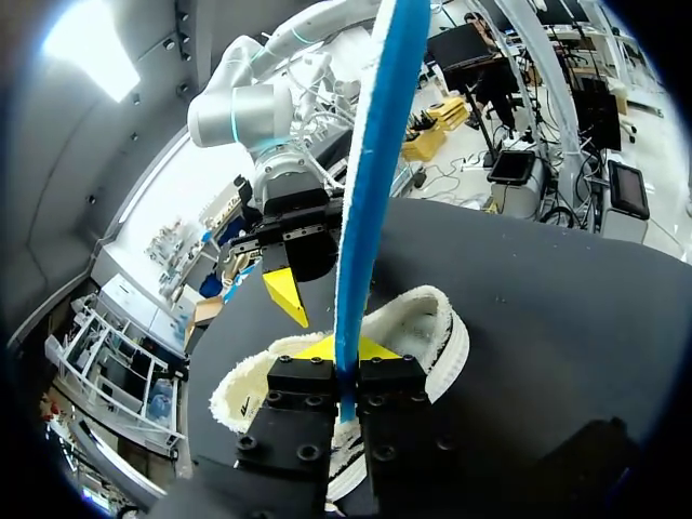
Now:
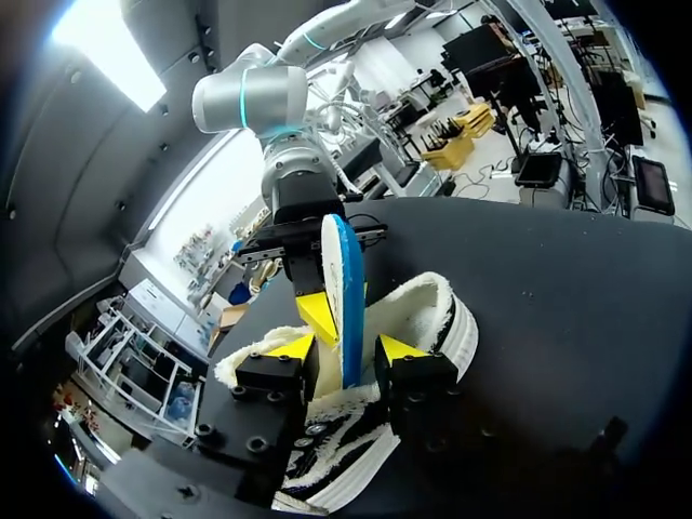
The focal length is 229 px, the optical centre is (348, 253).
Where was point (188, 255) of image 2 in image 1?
[158, 247]
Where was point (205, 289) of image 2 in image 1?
[176, 281]
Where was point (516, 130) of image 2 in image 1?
[490, 125]
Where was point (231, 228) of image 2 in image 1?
[201, 218]
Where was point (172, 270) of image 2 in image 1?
[143, 264]
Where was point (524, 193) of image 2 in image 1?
[496, 188]
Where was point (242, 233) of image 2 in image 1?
[212, 223]
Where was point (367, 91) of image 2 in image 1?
[341, 82]
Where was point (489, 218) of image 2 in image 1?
[465, 225]
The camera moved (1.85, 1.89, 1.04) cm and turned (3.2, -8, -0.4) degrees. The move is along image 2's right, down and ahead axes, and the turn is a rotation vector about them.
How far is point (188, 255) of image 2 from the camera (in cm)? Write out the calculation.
Match in image 1: (158, 247)
Lens distortion: too large to triangulate
Depth by eye ≈ 387.9 cm
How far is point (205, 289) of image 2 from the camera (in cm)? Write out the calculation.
Match in image 1: (176, 281)
Lens distortion: too large to triangulate
Depth by eye ≈ 381.9 cm
